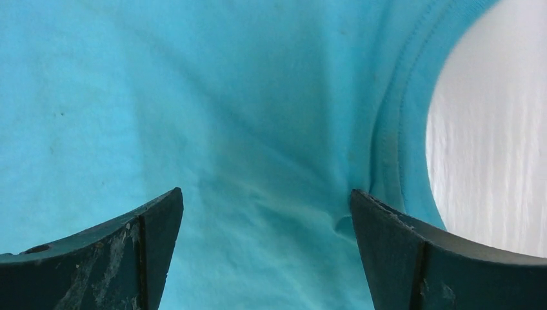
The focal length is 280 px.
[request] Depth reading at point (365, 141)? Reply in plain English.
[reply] 14.4 centimeters, roughly.
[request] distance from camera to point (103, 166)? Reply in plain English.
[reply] It's about 18.6 centimeters away.
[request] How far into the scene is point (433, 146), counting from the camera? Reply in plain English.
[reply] Approximately 13.8 centimeters.
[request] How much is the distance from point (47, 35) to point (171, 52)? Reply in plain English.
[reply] That's roughly 9.1 centimeters.
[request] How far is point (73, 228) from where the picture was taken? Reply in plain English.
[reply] Point (73, 228) sits about 20.1 centimeters away.
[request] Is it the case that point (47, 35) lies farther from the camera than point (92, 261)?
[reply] yes
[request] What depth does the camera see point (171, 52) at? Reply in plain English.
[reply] Roughly 16.1 centimeters from the viewpoint.
